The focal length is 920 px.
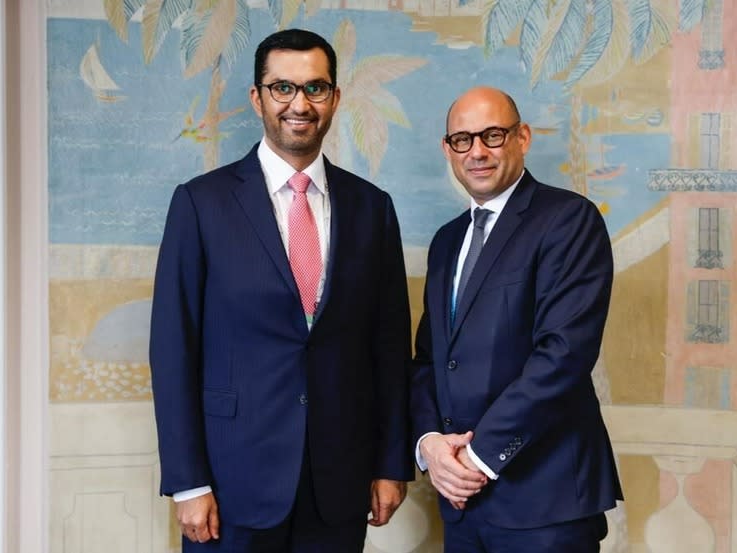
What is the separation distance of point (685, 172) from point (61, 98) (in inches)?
75.6

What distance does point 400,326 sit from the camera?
232cm

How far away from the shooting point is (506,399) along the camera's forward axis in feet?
6.67

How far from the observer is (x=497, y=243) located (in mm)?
2161

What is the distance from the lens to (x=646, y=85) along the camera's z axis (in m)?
2.85

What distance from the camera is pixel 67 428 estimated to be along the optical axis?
2.83 metres

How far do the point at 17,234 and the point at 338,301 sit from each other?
1188 mm

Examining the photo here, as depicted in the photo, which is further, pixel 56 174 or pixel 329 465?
pixel 56 174

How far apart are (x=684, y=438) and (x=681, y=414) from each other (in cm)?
8

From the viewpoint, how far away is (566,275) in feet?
6.79

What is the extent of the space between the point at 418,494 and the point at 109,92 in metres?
1.58

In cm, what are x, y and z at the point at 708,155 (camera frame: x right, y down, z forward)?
(105, -37, 283)

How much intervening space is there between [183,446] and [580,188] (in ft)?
4.92

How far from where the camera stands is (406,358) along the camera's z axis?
2347 mm

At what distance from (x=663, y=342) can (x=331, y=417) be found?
4.09 feet

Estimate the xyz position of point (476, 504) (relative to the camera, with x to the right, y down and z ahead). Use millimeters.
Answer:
(251, 531, 2146)

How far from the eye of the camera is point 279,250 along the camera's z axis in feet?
6.91

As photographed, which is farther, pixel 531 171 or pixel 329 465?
pixel 531 171

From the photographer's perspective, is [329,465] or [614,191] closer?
[329,465]

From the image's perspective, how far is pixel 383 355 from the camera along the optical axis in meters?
2.30

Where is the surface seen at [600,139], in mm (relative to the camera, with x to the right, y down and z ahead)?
(721, -426, 2866)
